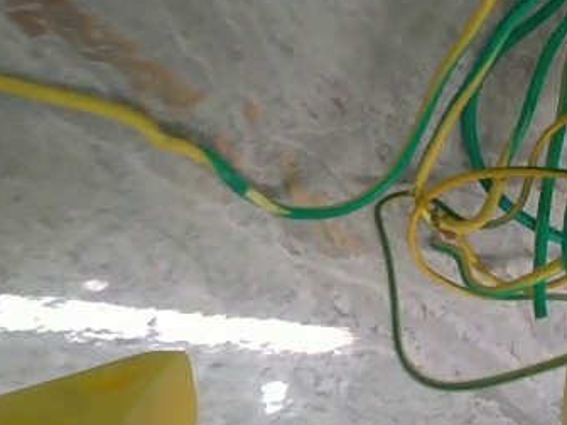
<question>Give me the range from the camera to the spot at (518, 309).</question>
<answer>Approximately 18.0 cm.</answer>
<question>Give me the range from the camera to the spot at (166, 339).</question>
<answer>Approximately 14.4 cm.</answer>
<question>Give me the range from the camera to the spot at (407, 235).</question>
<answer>Approximately 14.6 cm.</answer>
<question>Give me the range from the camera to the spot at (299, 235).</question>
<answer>Approximately 14.7 cm.</answer>
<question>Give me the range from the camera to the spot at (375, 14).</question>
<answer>Approximately 13.5 cm.</answer>
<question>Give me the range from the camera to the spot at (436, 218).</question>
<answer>Approximately 14.6 cm.</answer>
